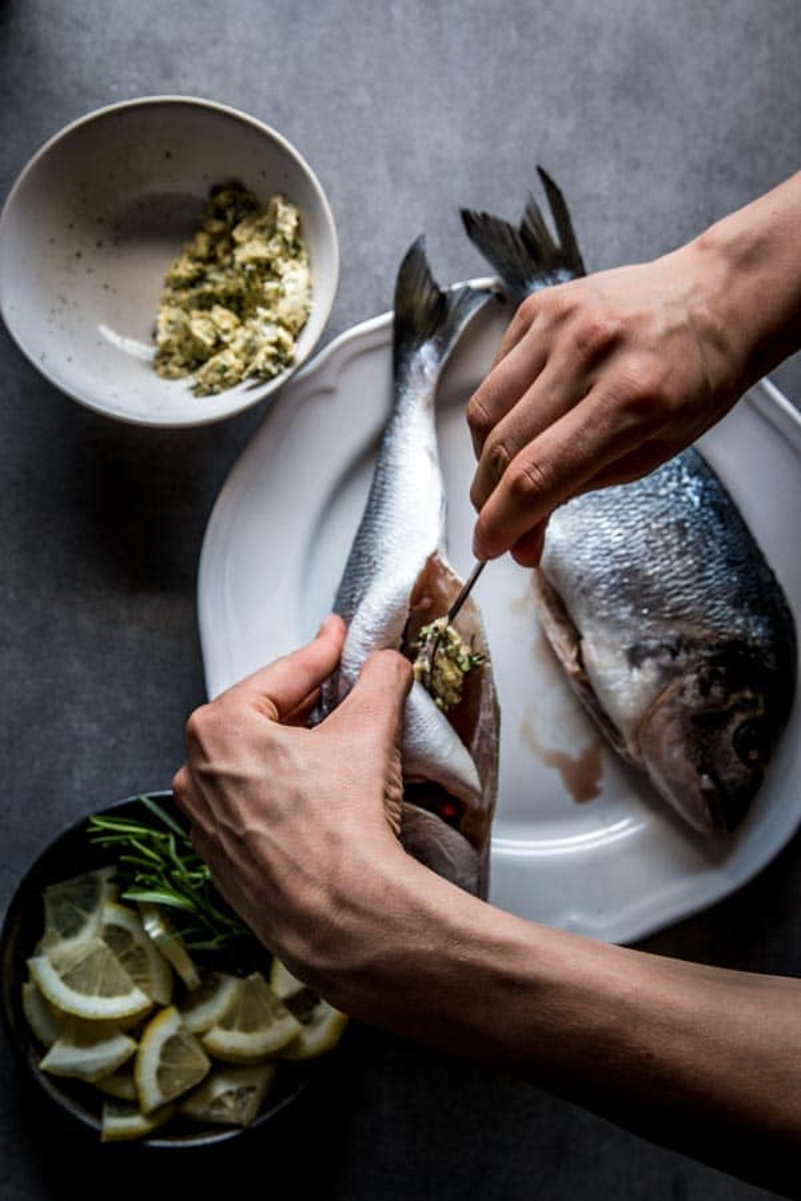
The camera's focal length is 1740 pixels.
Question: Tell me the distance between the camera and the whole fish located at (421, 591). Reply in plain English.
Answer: The camera depth at the whole fish located at (421, 591) is 70.6 cm.

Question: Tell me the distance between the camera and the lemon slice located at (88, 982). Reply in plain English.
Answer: The camera depth at the lemon slice located at (88, 982) is 70.1 cm.

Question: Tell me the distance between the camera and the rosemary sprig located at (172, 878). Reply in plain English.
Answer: The camera depth at the rosemary sprig located at (172, 878) is 71.9 cm.

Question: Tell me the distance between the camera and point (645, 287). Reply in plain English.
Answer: The camera depth at point (645, 287) is 60.8 cm.

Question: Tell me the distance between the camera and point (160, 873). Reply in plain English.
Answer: The camera depth at point (160, 873) is 71.6 cm.

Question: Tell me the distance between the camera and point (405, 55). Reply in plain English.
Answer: The camera depth at point (405, 55) is 77.8 cm.

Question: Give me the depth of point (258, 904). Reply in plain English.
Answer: From the viewpoint of this photo, point (258, 904) is 59.8 cm away.

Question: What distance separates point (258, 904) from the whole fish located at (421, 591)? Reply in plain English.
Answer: Taking depth into account, point (258, 904) and the whole fish located at (421, 591) are 16.3 cm apart.

